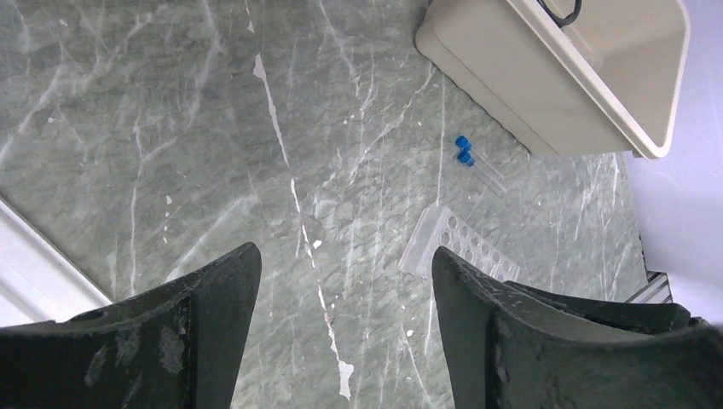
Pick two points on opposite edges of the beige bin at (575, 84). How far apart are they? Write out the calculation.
True size ≈ 25.9 cm
Edges: (451, 79), (680, 79)
Size in pixels = 680 - 451 = 229 px
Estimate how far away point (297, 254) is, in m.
0.331
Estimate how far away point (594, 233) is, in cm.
57.3
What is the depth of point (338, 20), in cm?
36.4
